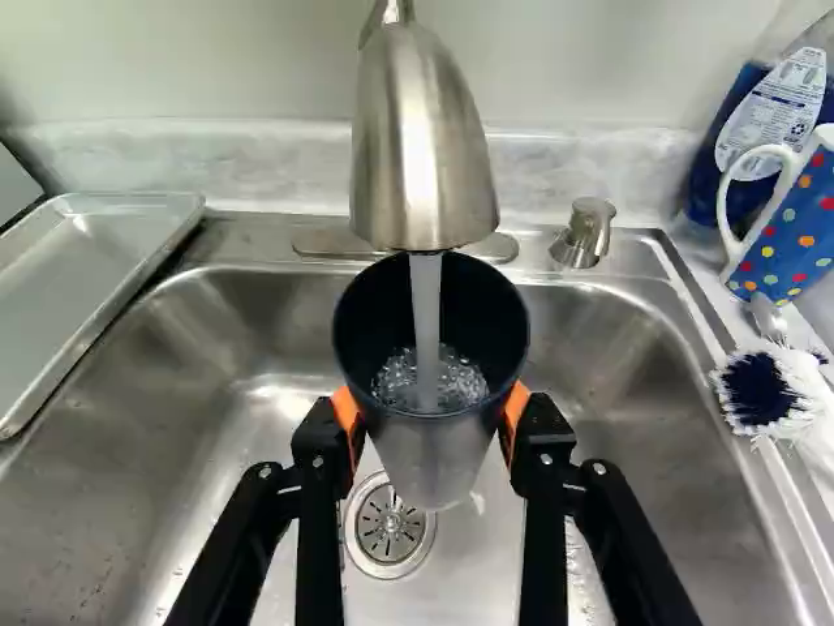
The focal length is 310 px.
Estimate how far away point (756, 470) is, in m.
0.21
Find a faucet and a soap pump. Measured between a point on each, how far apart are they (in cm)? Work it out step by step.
Faucet: pixel (420, 145), depth ≈ 9.5 cm
Soap pump: pixel (585, 234), depth ≈ 31.7 cm
Difference in the image plane ≈ 16.7 cm
Depth difference = 31.7 - 9.5 = 22.2 cm
Distance = √(difference in the image plane² + depth difference²) = √(16.7² + 22.2²) = 27.8 cm
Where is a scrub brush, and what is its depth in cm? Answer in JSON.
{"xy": [768, 389], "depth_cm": 20.4}
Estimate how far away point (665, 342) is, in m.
0.29
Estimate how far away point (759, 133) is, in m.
0.27
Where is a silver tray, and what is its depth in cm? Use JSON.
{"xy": [98, 268], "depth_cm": 34.6}
